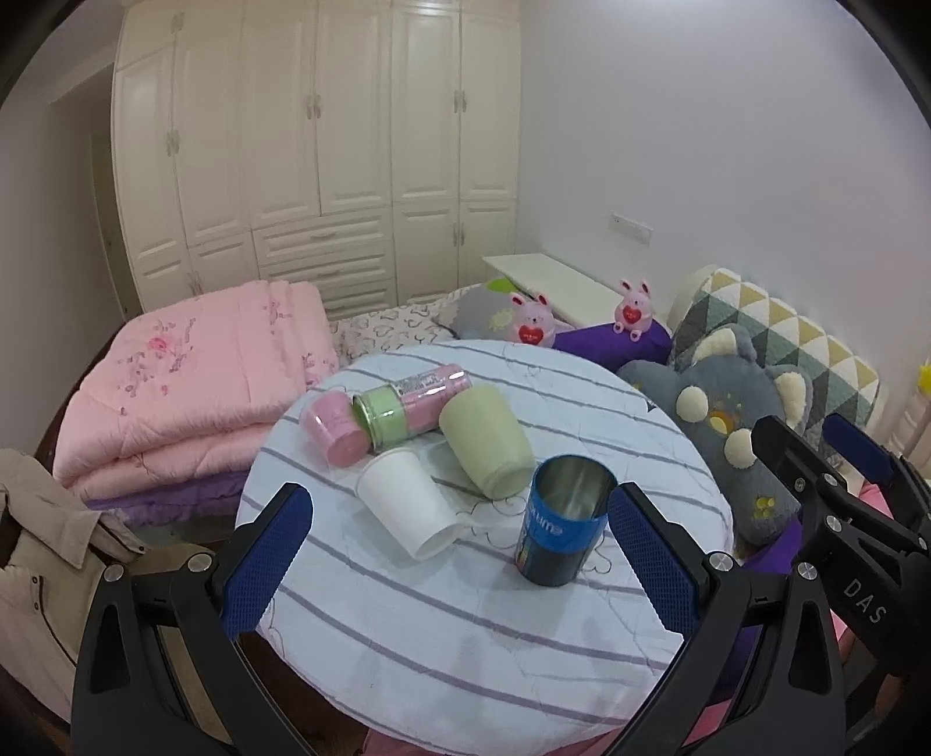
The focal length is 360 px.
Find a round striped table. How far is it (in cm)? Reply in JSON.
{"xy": [465, 639], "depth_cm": 23.2}
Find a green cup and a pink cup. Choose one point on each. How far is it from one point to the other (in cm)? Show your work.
Green cup: at (487, 441), depth ~ 34.3 cm
Pink cup: at (334, 427), depth ~ 36.3 cm
Offset in the image plane ~ 15.9 cm
Depth offset = 36.3 - 34.3 = 2.0 cm
Distance = sqrt(offset in the image plane**2 + depth offset**2) = sqrt(15.9**2 + 2.0**2) = 16.0 cm
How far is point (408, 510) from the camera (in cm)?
28.3
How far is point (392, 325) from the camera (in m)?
1.55
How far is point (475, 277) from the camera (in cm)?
222.5
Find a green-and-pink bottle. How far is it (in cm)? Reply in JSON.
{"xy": [407, 403], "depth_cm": 38.9}
